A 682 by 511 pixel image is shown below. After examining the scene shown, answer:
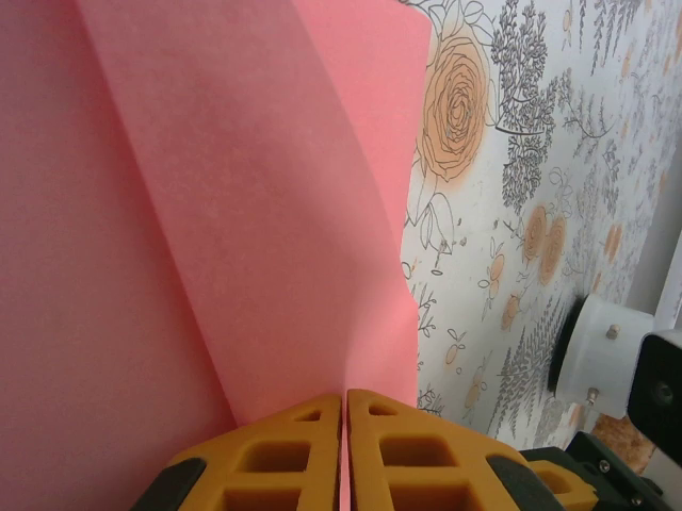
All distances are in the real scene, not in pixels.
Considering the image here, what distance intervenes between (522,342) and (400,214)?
0.528 feet

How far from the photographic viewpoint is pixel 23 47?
47 millimetres

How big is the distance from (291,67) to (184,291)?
4.0cm

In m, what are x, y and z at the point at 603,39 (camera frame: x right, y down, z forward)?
(0.134, -0.109, 0.209)

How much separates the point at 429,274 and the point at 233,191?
8.0cm

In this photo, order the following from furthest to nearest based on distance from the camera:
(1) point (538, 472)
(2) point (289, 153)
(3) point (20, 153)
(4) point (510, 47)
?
(1) point (538, 472)
(4) point (510, 47)
(2) point (289, 153)
(3) point (20, 153)

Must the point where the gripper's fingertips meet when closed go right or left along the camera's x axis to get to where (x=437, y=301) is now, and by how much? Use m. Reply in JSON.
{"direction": "right", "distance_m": 0.032}

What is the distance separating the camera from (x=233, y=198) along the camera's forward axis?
0.219 ft

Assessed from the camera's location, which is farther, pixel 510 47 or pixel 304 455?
pixel 510 47

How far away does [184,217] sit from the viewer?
6.3 cm

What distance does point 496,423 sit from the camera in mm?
230

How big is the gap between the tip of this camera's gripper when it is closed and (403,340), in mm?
31

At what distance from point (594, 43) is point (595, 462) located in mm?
190

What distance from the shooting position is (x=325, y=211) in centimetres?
8.1

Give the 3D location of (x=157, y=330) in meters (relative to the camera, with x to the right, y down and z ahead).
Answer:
(-0.029, 0.012, 0.067)

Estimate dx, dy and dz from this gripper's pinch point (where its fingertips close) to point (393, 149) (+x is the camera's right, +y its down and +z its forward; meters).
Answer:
(0.012, -0.060, 0.006)

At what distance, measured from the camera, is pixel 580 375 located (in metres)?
0.29

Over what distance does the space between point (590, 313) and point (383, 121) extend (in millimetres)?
274

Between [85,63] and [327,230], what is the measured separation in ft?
0.15

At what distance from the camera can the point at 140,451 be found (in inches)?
2.76

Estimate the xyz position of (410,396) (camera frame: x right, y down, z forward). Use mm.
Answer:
(23, 44, 131)

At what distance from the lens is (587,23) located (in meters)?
0.18

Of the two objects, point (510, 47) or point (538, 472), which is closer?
point (510, 47)

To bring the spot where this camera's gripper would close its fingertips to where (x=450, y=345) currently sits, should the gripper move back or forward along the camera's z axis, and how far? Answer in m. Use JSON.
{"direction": "forward", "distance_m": 0.063}

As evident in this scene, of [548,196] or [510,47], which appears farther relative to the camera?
[548,196]

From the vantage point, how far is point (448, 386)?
6.48 inches

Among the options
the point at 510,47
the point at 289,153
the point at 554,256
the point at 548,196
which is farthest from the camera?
the point at 554,256
